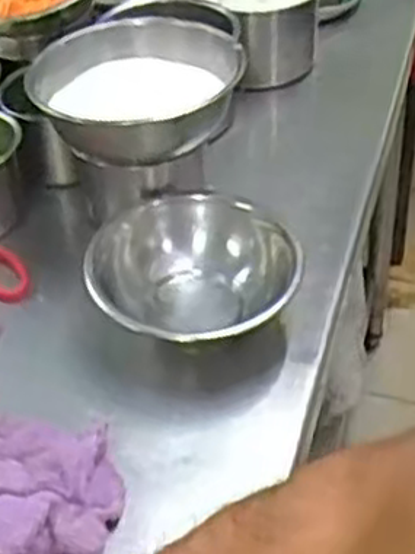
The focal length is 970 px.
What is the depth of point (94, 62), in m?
0.766
